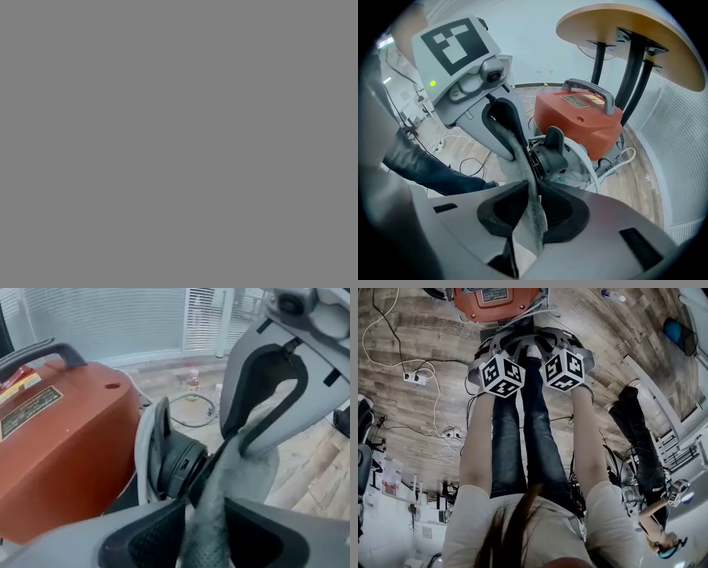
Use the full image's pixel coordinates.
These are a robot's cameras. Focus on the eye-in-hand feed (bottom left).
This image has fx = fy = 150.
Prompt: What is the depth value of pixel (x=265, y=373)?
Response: around 11.6 centimetres

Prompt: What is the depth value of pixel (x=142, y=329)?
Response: around 97.0 centimetres

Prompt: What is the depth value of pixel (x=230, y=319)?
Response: around 106.0 centimetres

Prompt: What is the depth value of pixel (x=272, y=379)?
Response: around 12.3 centimetres

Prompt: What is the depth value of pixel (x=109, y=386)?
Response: around 11.3 centimetres

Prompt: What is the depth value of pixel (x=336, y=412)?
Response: around 63.4 centimetres

